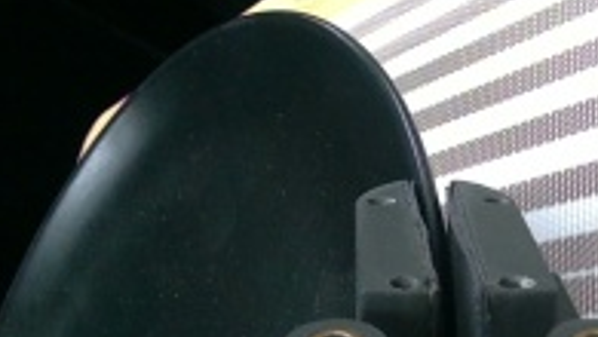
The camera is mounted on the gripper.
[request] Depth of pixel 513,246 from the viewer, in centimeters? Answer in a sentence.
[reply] Pixel 513,246 appears at a camera distance of 8.3 centimeters.
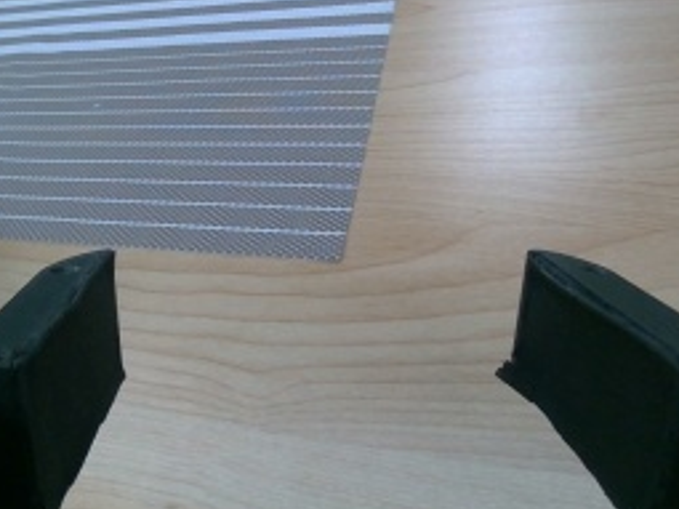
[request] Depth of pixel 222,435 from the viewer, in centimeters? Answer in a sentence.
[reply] Pixel 222,435 appears at a camera distance of 16.9 centimeters.
